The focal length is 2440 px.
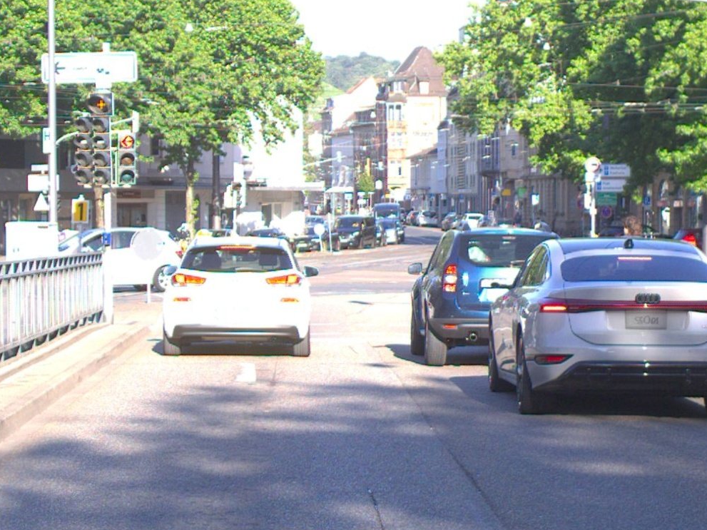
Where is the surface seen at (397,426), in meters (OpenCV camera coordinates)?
(0.34, 1.26, 19.18)

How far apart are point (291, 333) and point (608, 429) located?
1030 centimetres

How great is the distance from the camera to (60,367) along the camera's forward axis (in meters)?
24.0

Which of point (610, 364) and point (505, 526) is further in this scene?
point (610, 364)

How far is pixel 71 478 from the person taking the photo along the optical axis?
14970mm

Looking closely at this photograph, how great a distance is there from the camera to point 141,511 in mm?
13330

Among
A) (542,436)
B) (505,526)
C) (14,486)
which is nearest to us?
(505,526)

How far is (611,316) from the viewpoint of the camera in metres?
19.8

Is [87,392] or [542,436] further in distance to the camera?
[87,392]

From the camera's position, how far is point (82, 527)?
12.5 metres

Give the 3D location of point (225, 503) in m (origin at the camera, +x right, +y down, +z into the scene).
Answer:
(-0.71, 1.32, 13.56)

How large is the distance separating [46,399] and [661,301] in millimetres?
5032

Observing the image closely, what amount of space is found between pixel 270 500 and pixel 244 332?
15.3 meters

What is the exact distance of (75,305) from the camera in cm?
2855

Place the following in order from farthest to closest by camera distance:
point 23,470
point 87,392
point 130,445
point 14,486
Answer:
point 87,392 → point 130,445 → point 23,470 → point 14,486

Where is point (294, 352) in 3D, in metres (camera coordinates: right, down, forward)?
(-0.72, 1.07, 30.02)

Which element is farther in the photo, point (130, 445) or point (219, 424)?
point (219, 424)

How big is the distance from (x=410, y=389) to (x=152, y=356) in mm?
6345

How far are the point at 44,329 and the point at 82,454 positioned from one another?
873 centimetres

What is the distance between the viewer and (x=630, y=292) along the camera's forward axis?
1973 cm

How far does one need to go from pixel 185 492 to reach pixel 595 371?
6251 millimetres

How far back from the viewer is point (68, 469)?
15419mm

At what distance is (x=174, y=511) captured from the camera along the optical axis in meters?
13.2
